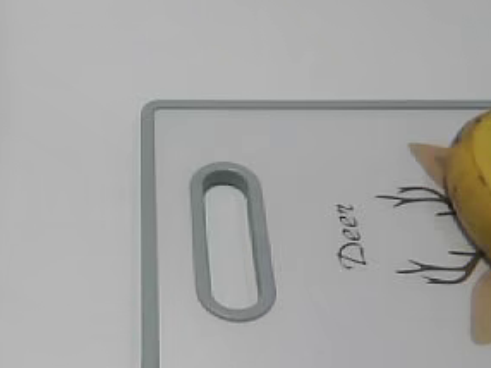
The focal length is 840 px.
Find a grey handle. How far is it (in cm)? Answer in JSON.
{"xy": [213, 176], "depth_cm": 49.3}
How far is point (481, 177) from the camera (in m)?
0.446
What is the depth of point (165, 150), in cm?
50.8
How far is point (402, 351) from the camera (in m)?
0.411
